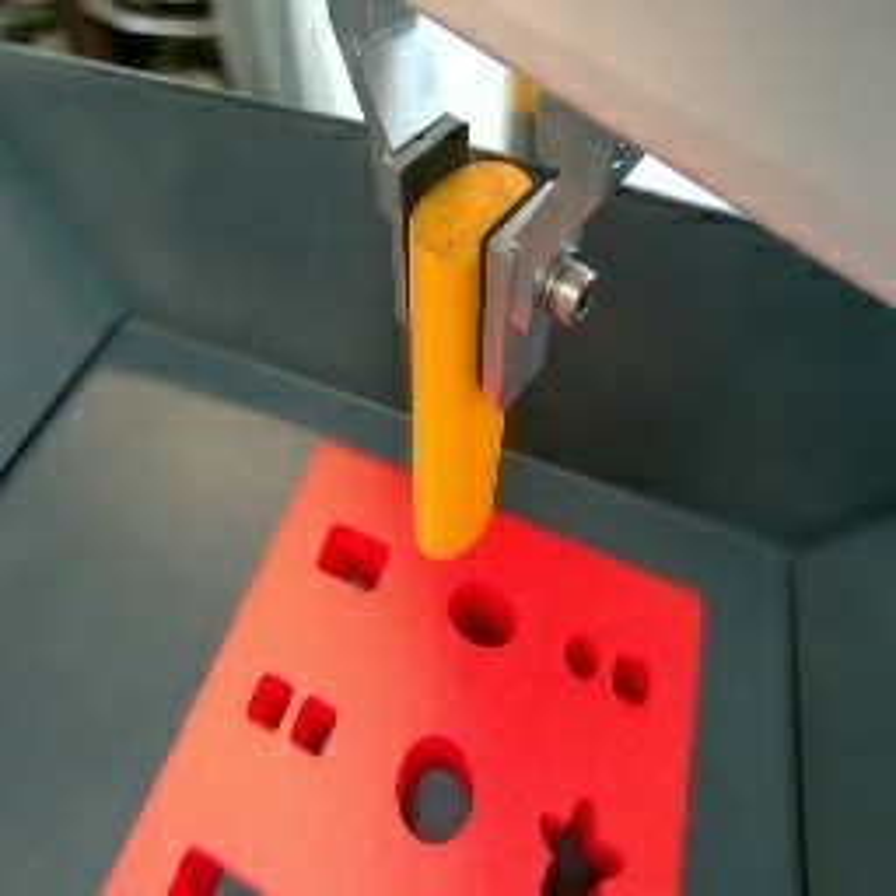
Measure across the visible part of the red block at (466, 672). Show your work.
True size ≈ 24.4 cm
Opposite edges: (211, 672), (694, 672)
Size in the image = 694 - 211 = 483 px
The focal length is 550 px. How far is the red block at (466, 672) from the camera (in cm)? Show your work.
Depth = focal length * true size / size in the image = 550 * 24.4 / 483 = 27.8 cm
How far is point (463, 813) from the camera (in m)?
0.282
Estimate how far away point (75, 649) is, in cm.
33.4
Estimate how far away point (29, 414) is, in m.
0.409
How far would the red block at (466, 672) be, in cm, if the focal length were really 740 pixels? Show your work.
Depth = focal length * true size / size in the image = 740 * 24.4 / 483 = 37.4 cm
